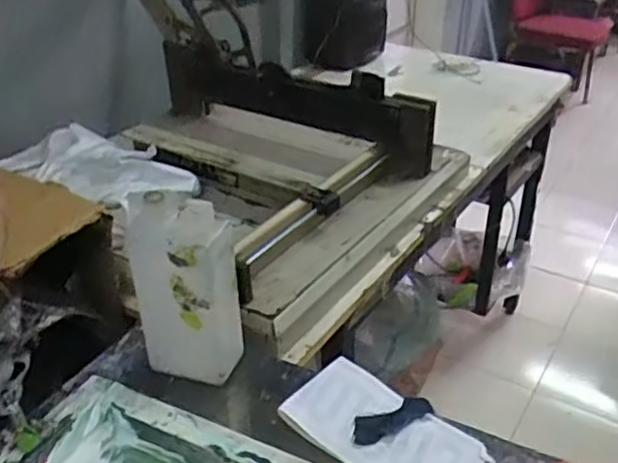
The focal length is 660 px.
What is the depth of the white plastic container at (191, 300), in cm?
71.2
